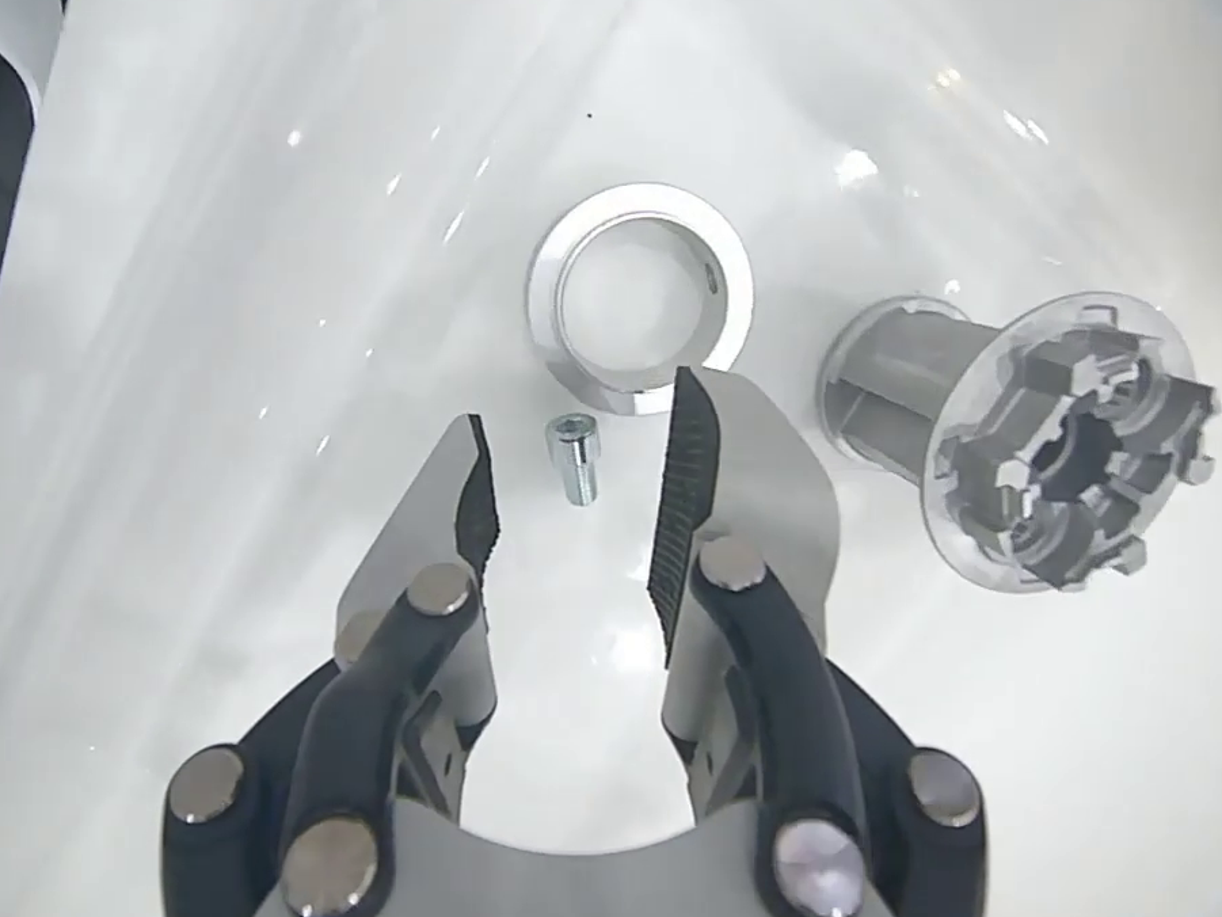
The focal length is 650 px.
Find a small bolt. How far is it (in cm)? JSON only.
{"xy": [573, 463], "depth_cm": 16.3}
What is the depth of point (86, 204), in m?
0.133
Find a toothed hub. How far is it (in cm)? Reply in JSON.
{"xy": [1031, 455], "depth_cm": 10.8}
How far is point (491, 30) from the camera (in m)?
0.136
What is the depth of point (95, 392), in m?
0.144
